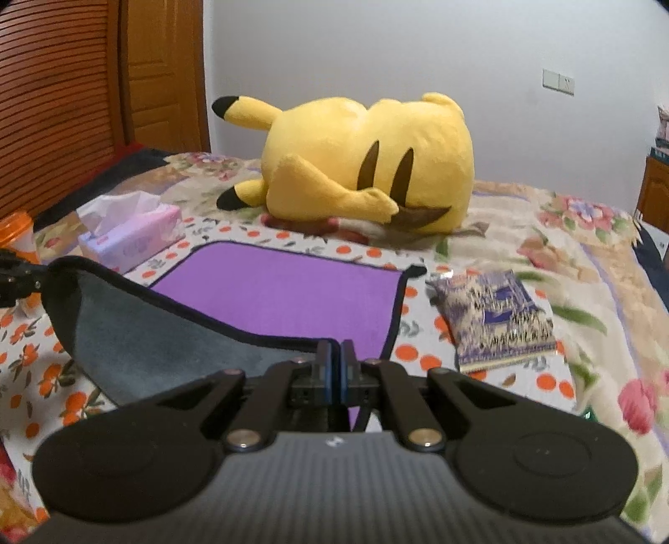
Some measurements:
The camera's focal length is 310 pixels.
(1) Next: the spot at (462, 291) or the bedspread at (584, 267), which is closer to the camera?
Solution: spot at (462, 291)
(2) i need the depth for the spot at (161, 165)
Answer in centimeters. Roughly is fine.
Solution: 81
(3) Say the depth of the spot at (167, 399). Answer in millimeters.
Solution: 67
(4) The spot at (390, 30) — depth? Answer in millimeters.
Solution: 1127
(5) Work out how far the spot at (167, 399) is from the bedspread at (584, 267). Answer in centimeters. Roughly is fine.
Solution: 60
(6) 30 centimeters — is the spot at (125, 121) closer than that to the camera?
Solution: no
